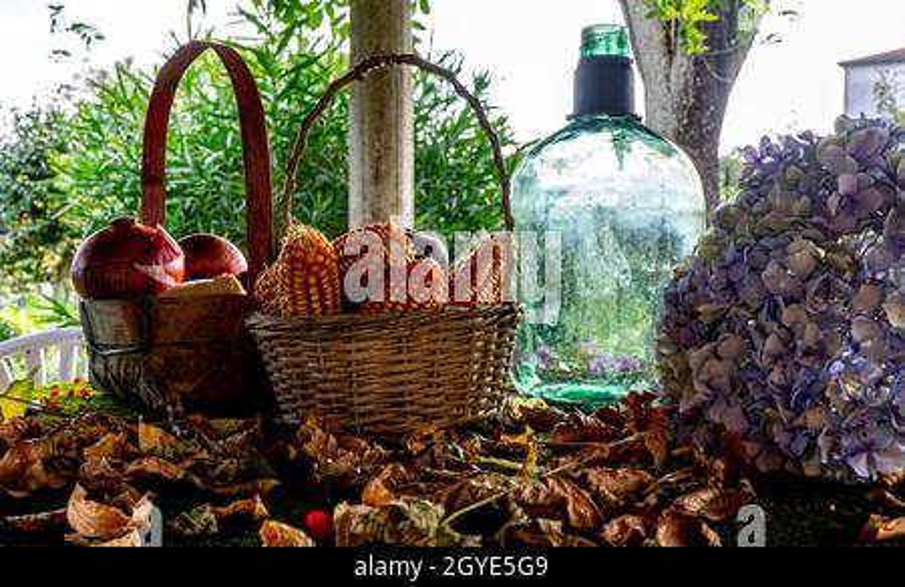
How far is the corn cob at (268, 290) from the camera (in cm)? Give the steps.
Edges: (273, 261), (272, 314)
Actual size ≈ 4.8 cm
Apparent size = √((273 − 272)² + (314 − 261)²) = 53 px
Focal length ≈ 910 px
Depth = focal length × actual size / apparent size = 910 × 4.8 / 53 = 82.4 cm
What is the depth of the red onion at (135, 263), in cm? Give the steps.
Edges: (72, 260), (185, 260)
Actual size ≈ 11.8 cm
Apparent size = 185 − 72 = 113 px
Depth = focal length × actual size / apparent size = 910 × 11.8 / 113 = 95.0 cm
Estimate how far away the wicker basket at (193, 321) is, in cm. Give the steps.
Edges: (193, 42), (186, 408)
Actual size ≈ 36.3 cm
Apparent size = √((193 − 186)² + (408 − 42)²) = 366 px
Depth = focal length × actual size / apparent size = 910 × 36.3 / 366 = 90.3 cm
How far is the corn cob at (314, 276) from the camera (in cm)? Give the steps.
Edges: (309, 226), (311, 316)
Actual size ≈ 7.6 cm
Apparent size = √((311 − 309)² + (316 − 226)²) = 90 px
Depth = focal length × actual size / apparent size = 910 × 7.6 / 90 = 76.8 cm
